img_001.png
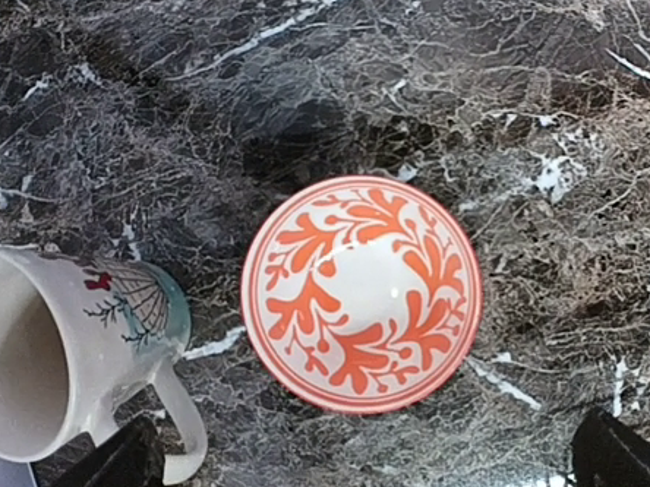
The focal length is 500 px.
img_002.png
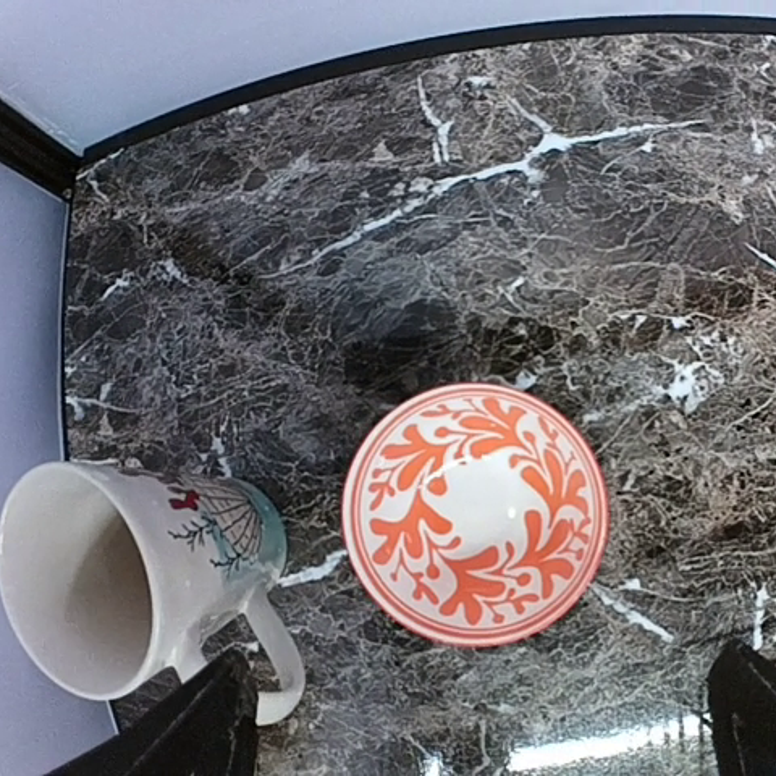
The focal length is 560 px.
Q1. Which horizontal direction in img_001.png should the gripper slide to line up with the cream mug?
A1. Left

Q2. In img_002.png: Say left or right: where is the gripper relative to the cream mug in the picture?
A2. Right

